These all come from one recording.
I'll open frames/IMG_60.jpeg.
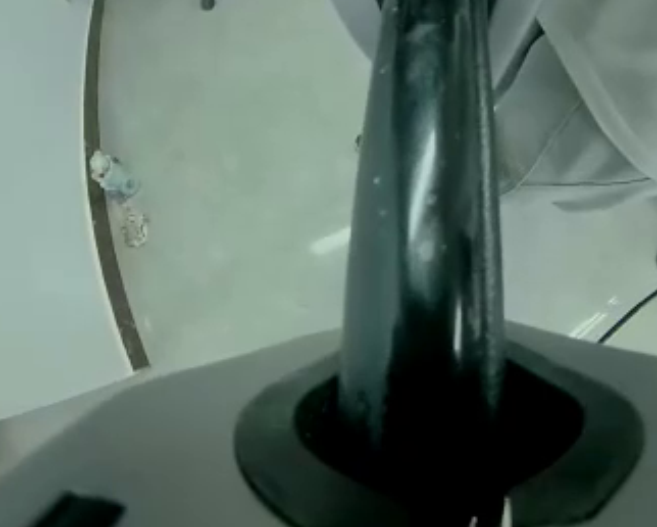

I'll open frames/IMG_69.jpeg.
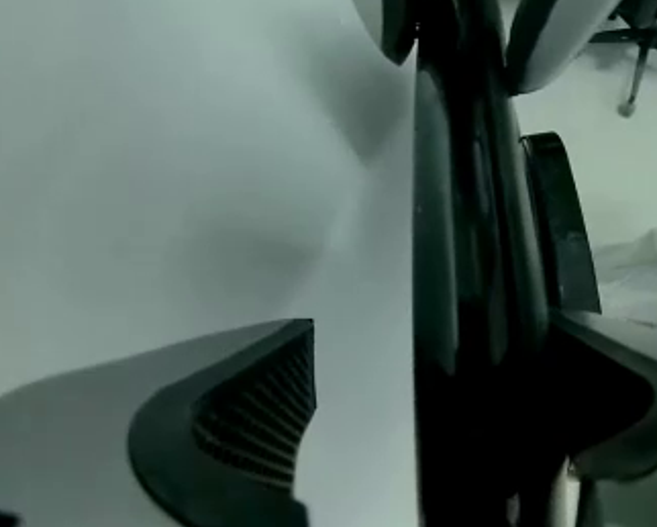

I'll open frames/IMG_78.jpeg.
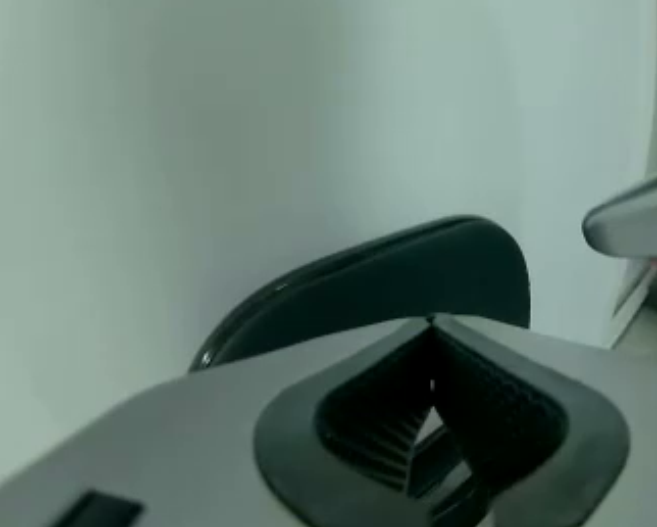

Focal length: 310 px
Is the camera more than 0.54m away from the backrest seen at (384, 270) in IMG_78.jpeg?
No
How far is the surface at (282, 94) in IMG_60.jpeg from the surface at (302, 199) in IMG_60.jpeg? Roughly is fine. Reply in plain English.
I get 0.42m.
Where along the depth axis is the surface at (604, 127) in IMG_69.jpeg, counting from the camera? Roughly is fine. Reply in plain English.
Roughly 0.76m.
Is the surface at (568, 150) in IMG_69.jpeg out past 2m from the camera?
No
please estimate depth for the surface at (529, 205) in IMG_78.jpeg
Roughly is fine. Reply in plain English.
The depth is 0.38m.
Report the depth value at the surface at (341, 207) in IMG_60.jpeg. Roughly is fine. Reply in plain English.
Estimated at 1.04m.
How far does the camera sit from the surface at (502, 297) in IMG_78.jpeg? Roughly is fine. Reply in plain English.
Depth: 0.38m.
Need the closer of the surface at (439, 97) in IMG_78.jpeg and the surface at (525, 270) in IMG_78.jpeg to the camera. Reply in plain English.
The closer one is the surface at (439, 97) in IMG_78.jpeg.
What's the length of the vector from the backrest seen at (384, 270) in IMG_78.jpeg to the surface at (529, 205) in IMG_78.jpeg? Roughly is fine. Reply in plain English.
It's about 0.27m.
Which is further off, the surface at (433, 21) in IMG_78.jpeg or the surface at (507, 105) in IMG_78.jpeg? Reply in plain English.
The farther one is the surface at (507, 105) in IMG_78.jpeg.
